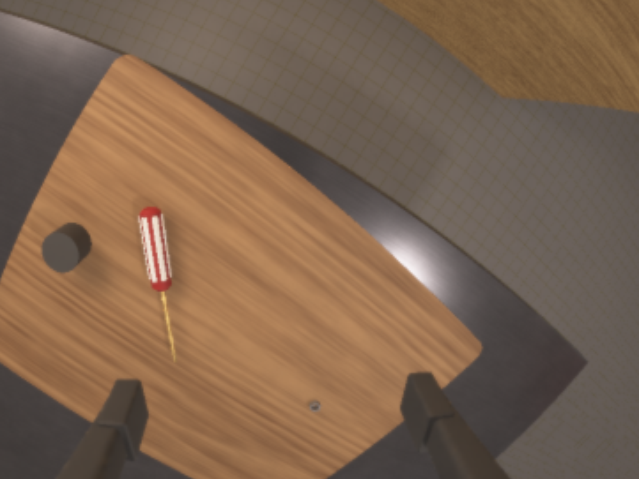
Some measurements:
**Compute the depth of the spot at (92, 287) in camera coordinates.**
Depth: 11.6 inches.

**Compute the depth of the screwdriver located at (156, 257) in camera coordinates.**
Depth: 10.9 inches.

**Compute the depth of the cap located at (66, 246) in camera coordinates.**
Depth: 10.0 inches.

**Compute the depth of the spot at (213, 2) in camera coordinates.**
Depth: 29.8 inches.

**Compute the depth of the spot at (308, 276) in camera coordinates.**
Depth: 12.4 inches.

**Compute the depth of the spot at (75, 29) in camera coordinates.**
Depth: 28.3 inches.

